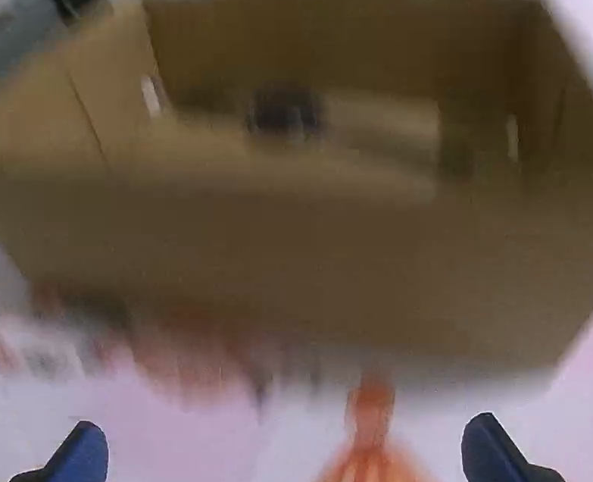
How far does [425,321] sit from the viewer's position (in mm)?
174

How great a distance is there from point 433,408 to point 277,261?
9.1cm

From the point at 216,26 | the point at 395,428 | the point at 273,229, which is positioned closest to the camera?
the point at 273,229

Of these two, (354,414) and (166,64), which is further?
(166,64)

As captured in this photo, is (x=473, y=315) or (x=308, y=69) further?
(x=308, y=69)

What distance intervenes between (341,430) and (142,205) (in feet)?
0.396

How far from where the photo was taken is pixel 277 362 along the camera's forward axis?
210 mm

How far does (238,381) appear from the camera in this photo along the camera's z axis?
20.5cm

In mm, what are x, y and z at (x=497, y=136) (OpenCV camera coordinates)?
(137, -74, 296)

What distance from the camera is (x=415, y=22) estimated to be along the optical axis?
0.902 feet

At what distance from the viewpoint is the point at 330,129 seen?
313 millimetres

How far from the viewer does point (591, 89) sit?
156 mm

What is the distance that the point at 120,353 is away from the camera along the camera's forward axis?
0.732 feet

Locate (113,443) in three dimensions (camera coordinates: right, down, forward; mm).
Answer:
(-85, 92, 190)

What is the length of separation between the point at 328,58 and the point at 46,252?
22.5 centimetres

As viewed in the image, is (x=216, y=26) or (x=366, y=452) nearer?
(x=366, y=452)

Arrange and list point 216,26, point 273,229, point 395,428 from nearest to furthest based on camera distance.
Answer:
point 273,229 < point 395,428 < point 216,26

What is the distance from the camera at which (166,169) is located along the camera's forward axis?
14.7 centimetres

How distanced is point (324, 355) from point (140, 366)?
3.59 inches

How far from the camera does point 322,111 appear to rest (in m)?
0.319

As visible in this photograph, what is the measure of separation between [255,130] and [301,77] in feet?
0.182

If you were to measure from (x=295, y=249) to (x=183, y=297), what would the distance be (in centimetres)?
7.6

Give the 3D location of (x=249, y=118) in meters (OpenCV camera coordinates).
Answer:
(-0.034, -0.090, 0.335)
